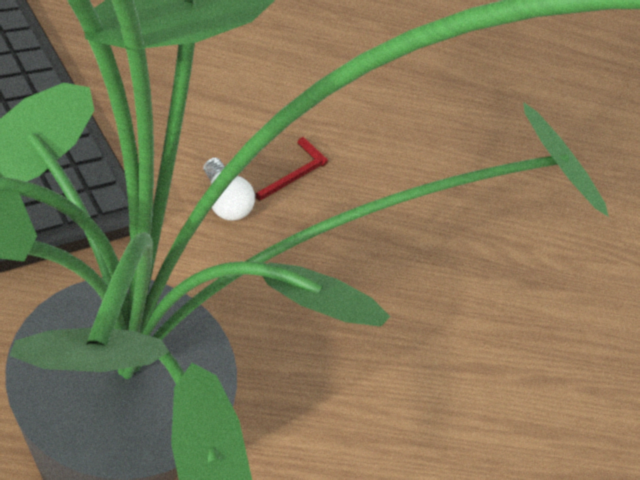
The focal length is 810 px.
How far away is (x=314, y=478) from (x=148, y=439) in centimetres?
12.2

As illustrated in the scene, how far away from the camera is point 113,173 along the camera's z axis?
18.22 inches

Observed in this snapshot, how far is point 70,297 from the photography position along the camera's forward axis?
33.2cm

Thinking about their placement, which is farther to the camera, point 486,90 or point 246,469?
point 486,90

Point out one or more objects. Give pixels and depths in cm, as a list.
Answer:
- bulb [233, 196]: 46.5 cm

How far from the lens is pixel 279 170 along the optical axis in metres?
0.521

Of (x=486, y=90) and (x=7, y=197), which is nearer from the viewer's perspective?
(x=7, y=197)

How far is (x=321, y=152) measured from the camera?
1.780ft

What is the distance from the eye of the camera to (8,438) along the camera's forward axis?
0.371 meters

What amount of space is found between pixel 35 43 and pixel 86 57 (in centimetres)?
3.8

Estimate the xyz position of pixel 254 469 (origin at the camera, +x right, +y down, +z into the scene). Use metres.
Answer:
(-0.032, 0.112, 0.395)

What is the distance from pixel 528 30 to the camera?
2.328 ft

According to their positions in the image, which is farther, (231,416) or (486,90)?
(486,90)

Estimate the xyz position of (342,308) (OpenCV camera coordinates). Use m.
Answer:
(0.006, 0.019, 0.224)

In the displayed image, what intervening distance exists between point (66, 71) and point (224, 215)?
0.138m

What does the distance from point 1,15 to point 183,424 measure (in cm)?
37.9

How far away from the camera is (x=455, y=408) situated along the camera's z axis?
1.477 ft

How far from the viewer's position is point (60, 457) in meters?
0.292
